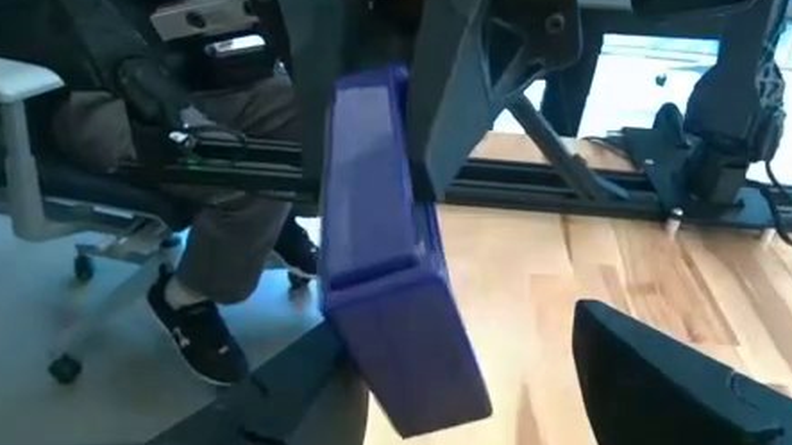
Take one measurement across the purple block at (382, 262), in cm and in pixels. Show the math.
Actual size ≈ 6.6 cm
Edges: (338, 89), (426, 431)
Apparent size = √((426 - 338)² + (431 - 89)²) = 353 px
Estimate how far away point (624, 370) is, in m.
0.084
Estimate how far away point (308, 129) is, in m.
0.120
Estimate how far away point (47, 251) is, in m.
1.728
